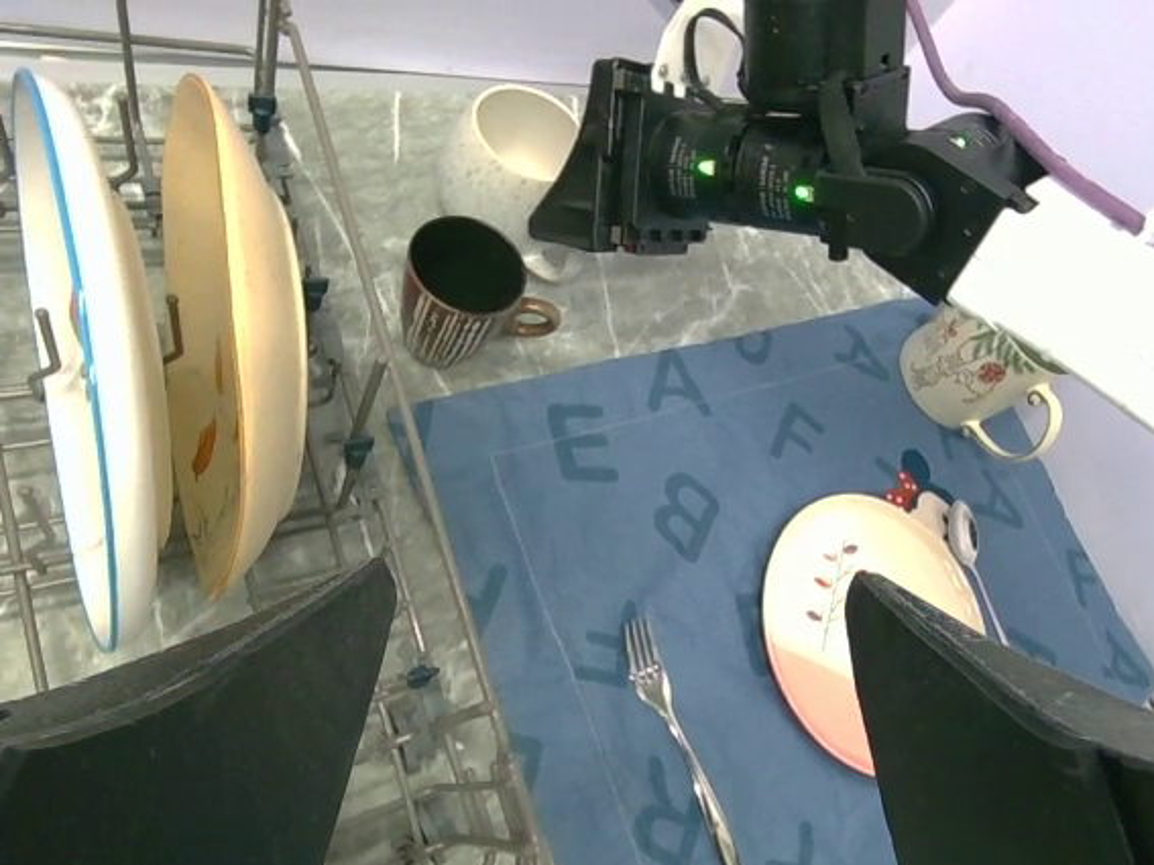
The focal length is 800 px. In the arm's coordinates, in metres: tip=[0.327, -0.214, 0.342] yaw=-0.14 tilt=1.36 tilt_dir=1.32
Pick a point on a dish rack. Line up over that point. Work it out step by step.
Dish rack: at (440, 809)
Spot straight below the gripper: (357, 771)
Gap right in the image ~ 0.046 m
Gap up in the image ~ -0.016 m
Image right, in the arm's axes = (cos(yaw), sin(yaw)) = (cos(-0.14), sin(-0.14)) = (0.990, -0.140)
Image up, in the arm's axes = (-sin(yaw), cos(yaw)) = (0.140, 0.990)
Move = gap right * image right + gap up * image up = 0.046 * (0.990, -0.140) + (-0.016) * (0.140, 0.990) = (0.043, -0.022) m
New position = tip + move = (0.327, -0.214) + (0.043, -0.022) = (0.370, -0.236) m
Length of the move = sqrt(0.043**2 + (-0.022)**2) = 0.048 m
Lined up before the move (within 0.02 m)? 0.048 >= 0.02, so no
